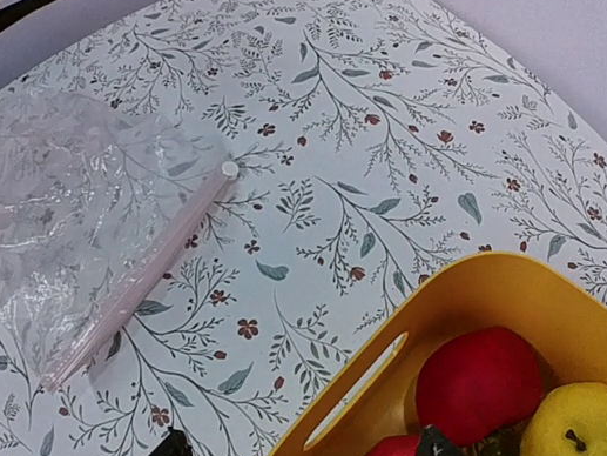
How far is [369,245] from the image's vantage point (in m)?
0.318

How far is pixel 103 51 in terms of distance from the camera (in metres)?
0.510

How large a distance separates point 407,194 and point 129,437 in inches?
11.91

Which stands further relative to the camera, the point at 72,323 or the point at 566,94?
the point at 566,94

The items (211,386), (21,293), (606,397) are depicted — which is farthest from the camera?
(21,293)

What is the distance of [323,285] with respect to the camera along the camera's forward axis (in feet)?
1.001

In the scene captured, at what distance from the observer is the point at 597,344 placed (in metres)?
0.175

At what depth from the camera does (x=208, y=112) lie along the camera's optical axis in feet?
1.348

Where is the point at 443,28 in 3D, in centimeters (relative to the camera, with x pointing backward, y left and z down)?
(-46.2, -18.4, -26.3)

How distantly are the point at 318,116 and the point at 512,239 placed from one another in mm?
218

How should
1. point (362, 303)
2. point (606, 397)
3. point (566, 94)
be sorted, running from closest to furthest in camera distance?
point (606, 397) < point (362, 303) < point (566, 94)

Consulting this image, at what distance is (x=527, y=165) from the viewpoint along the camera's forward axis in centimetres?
34.6

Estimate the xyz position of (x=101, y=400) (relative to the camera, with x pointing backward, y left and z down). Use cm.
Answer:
(-26.9, 16.0, 13.5)

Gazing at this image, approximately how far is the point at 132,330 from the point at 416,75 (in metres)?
0.386

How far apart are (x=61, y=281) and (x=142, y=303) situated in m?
0.095

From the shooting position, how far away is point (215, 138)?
1.280 ft

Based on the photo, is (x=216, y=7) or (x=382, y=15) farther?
(x=216, y=7)

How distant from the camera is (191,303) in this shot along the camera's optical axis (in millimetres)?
306

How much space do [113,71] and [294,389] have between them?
466 millimetres

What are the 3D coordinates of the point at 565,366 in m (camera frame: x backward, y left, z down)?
(-0.201, -0.163, 0.084)

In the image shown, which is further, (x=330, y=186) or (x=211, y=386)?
(x=330, y=186)

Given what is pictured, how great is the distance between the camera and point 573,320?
0.589 feet

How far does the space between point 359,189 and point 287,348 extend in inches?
5.86
